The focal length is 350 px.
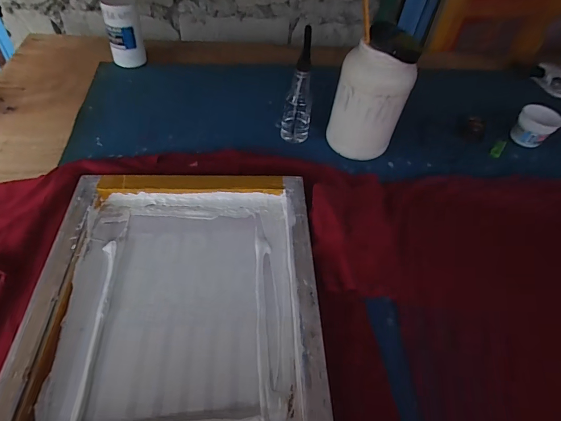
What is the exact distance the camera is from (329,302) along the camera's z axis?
0.606 meters

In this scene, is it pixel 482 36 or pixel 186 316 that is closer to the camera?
pixel 186 316

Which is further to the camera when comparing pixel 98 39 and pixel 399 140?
pixel 98 39

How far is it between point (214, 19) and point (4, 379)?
47.99 inches

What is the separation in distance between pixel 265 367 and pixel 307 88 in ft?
1.892

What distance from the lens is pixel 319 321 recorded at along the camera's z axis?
556 millimetres

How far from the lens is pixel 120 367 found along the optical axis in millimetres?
522

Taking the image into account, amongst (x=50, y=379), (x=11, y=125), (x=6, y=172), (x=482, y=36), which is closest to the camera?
(x=50, y=379)

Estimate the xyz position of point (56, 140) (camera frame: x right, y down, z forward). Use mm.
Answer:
(-555, -174, 854)

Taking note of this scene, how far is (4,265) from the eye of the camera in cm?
59.3

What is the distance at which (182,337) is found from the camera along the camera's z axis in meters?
0.554

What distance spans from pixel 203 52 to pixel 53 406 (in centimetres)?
103.8

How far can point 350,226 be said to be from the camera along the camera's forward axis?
26.99 inches

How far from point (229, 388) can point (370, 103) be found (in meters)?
0.580

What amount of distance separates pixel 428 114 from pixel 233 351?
0.843 m

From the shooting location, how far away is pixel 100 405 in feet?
1.603

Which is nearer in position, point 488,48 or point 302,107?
point 302,107

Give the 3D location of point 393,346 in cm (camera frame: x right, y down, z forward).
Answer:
(18.6, 22.5, 58.9)

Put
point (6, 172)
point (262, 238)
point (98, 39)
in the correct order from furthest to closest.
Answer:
point (98, 39), point (6, 172), point (262, 238)

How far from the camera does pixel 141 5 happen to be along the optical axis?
3.941ft

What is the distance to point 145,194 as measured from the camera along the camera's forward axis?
0.728m

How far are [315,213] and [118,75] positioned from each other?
74.6cm

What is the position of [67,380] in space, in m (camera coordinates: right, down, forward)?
(-0.312, 0.250, 0.507)
